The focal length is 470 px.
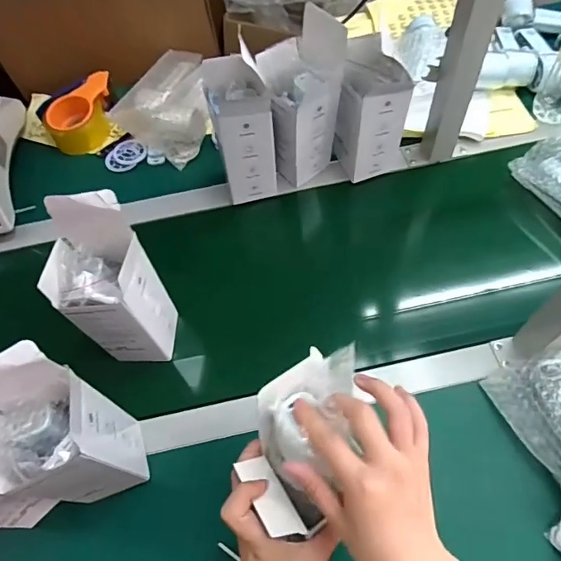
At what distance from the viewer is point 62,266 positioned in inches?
18.85

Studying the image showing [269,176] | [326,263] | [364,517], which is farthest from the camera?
[326,263]

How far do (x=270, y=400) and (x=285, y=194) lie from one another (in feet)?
1.512

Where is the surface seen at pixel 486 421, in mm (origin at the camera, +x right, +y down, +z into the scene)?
(243, 166, 547)

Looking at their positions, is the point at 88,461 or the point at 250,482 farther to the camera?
the point at 88,461

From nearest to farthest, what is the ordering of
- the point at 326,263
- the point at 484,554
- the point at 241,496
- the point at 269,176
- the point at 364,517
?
the point at 364,517
the point at 241,496
the point at 484,554
the point at 269,176
the point at 326,263

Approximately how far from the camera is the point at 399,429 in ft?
1.038

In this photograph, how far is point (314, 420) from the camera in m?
0.324

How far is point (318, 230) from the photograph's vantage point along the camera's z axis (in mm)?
777

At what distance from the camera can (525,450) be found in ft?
1.684

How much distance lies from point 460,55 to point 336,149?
21.6 cm

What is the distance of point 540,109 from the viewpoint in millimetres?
757

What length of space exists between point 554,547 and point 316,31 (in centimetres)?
62.6

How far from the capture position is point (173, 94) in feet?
2.561

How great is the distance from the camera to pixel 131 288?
0.490 meters

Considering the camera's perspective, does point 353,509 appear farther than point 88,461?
No

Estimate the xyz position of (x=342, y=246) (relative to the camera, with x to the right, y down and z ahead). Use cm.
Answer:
(10.5, -5.8, 79.0)

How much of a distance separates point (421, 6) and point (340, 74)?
41.1cm

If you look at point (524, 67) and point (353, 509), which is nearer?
point (353, 509)

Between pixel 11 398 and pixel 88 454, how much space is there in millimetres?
85

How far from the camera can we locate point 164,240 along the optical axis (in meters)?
0.712

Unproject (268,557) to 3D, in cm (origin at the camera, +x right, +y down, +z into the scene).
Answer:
(-0.9, 20.1, 33.8)

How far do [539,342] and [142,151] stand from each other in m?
0.652
